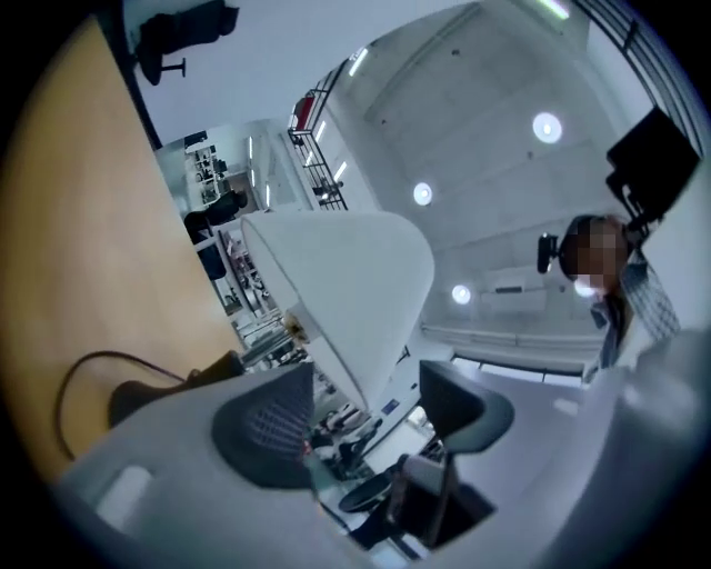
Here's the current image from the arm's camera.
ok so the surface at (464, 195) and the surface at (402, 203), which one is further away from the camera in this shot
surface at (402, 203)
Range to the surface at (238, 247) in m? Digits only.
1.37
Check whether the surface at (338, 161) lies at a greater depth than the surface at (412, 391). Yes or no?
yes
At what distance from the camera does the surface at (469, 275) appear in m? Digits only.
4.27
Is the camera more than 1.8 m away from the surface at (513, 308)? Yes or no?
yes
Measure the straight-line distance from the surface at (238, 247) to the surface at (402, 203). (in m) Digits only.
4.56
